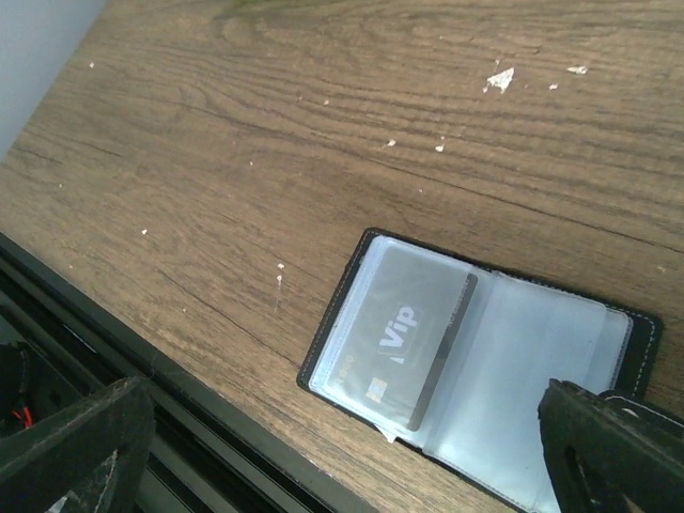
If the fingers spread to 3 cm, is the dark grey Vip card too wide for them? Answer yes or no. Yes.
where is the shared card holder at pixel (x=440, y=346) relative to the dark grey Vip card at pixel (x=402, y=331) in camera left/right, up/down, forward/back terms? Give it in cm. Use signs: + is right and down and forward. (1.8, 0.6, -1.0)
